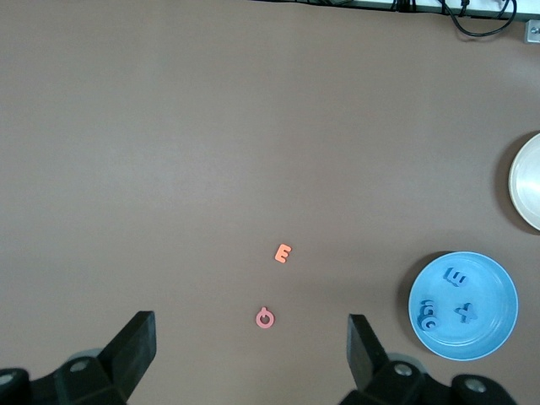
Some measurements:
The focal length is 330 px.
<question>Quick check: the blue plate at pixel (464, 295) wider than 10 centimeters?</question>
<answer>Yes.</answer>
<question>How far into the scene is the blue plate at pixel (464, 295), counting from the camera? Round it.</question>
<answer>24 inches.</answer>
